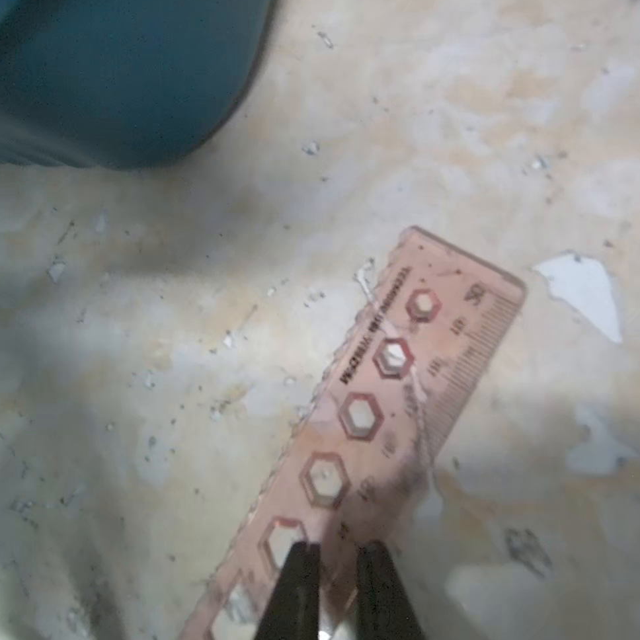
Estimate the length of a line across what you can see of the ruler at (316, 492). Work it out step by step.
Actual span ≈ 3.1 cm
Edges: (274, 470), (390, 531)
Span in pixels = sqrt((390 - 274)^2 + (531 - 470)^2) = 131 px
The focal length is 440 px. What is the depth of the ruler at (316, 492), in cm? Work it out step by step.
Depth = focal length * actual span / span in pixels = 440 * 3.1 / 131 = 10.4 cm
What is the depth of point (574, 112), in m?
0.098
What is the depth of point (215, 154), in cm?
13.3
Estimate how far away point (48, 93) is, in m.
0.102
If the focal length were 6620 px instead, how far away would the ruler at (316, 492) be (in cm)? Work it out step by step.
Depth = focal length * actual span / span in pixels = 6620 * 3.1 / 131 = 156.7 cm
